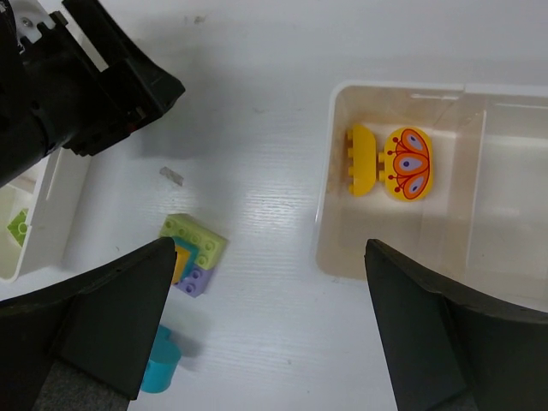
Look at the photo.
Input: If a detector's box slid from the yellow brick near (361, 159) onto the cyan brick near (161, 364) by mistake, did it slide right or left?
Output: left
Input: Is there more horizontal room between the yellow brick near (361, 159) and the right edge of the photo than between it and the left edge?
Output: no
